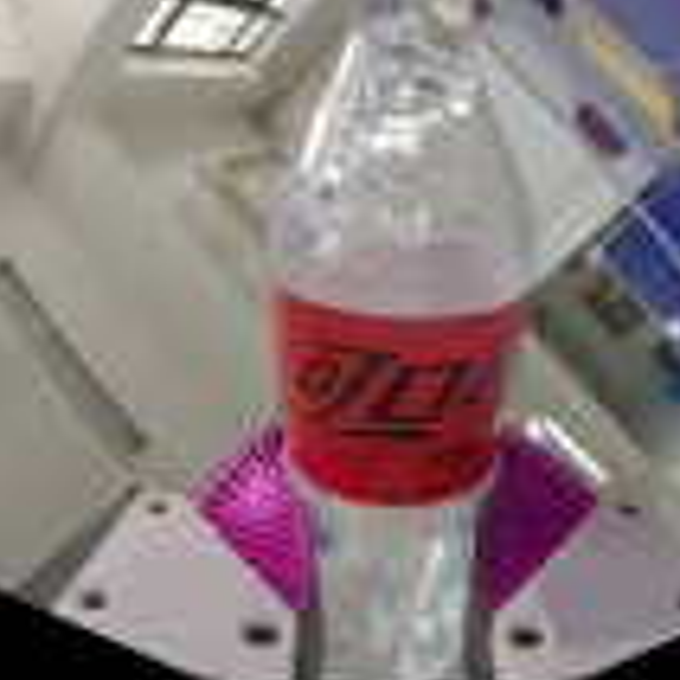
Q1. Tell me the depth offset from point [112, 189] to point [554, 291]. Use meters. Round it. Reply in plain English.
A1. Along the optical axis, point [554, 291] is offset behind point [112, 189] by 5.4 m.

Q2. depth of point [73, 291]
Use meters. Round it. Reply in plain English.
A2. In this image, the depth of point [73, 291] is roughly 3.4 m.

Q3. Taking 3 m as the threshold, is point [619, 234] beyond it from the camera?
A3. yes

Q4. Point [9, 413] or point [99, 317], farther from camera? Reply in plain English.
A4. Given point [9, 413] and point [99, 317], the farther one from the lens is point [99, 317].

